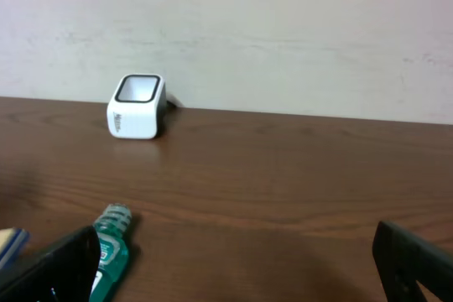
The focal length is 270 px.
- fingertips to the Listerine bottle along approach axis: 152 millimeters.
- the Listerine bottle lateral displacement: 125 millimeters left.
